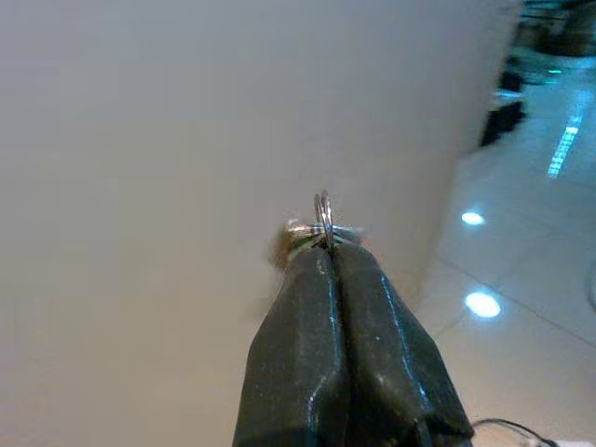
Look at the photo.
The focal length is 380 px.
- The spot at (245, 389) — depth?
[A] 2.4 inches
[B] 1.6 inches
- A
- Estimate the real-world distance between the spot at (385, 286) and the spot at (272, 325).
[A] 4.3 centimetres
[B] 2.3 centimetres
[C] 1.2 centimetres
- B
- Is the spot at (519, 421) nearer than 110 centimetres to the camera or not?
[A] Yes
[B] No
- A
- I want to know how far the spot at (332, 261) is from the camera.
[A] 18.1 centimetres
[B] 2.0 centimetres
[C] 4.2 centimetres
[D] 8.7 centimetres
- D
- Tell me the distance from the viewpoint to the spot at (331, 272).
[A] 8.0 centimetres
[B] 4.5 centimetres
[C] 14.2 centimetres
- A
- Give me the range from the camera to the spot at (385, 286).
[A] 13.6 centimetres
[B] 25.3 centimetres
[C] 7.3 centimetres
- C
